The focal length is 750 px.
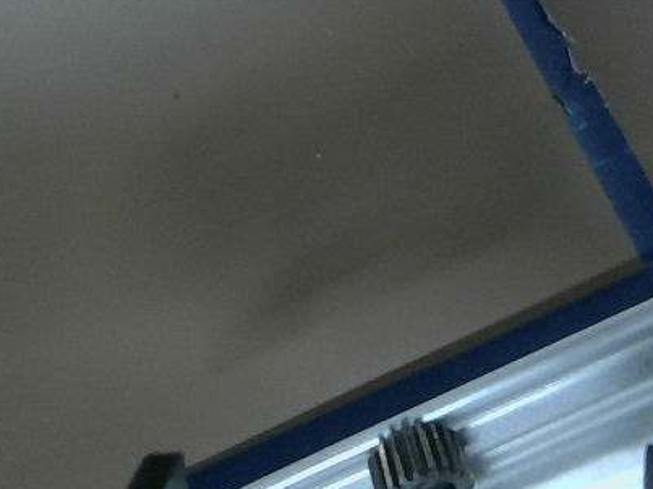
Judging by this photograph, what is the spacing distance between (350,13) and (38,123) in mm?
95

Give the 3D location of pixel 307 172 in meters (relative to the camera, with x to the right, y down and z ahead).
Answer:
(-0.005, -0.019, 0.194)

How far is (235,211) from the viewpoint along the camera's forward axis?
0.20 metres

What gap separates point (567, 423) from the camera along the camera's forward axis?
171 millimetres

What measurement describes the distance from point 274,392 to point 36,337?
0.230 ft

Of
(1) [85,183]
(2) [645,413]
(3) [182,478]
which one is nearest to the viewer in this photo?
(3) [182,478]

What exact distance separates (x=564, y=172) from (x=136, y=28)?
12.3 cm

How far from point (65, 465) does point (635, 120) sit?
169mm

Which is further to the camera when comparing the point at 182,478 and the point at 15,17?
the point at 15,17

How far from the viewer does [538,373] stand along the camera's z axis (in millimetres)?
168

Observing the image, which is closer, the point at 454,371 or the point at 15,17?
the point at 454,371

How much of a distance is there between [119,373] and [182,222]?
0.04 m

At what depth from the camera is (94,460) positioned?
0.20 metres

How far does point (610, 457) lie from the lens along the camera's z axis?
16.9cm

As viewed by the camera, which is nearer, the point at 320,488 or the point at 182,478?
the point at 182,478

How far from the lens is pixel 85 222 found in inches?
8.28

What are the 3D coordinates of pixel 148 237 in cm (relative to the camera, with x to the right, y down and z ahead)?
(-4.8, -0.2, 20.5)

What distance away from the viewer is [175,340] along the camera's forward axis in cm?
20.0

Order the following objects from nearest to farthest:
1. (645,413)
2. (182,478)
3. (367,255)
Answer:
(182,478) < (645,413) < (367,255)

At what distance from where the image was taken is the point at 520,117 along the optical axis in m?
0.18

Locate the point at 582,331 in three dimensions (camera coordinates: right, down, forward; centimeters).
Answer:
(5.6, 1.9, 16.5)

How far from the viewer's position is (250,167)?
0.652 ft

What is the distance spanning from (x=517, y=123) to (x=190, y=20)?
0.09m
